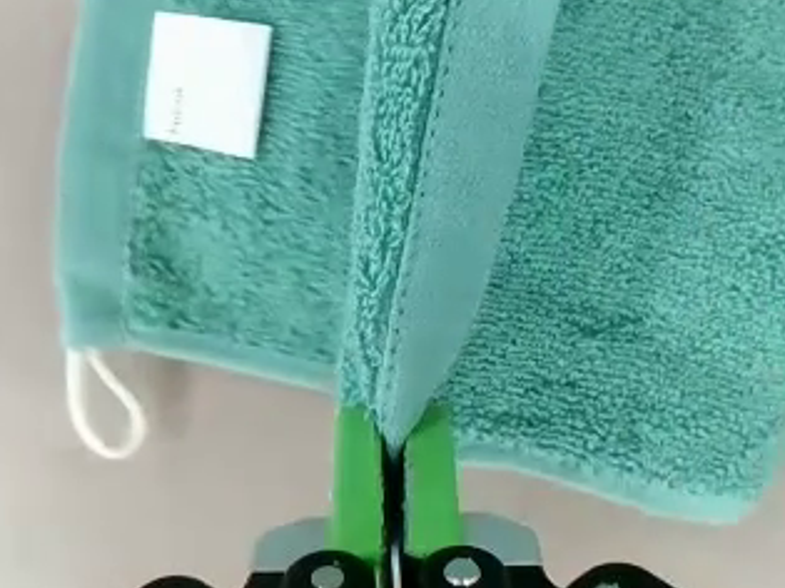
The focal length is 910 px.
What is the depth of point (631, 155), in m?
0.190
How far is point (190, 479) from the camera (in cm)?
23.7
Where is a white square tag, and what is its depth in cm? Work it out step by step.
Position in the image: (213, 80)
Edge pixels: (198, 148), (213, 19)
Size in the image = sqrt((213 - 198)**2 + (148 - 19)**2) = 130 px
Physical size ~ 3.0 cm
Distance from the camera = focal length * physical size / size in the image = 910 * 3.0 / 130 = 21.0 cm
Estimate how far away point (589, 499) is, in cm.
21.5
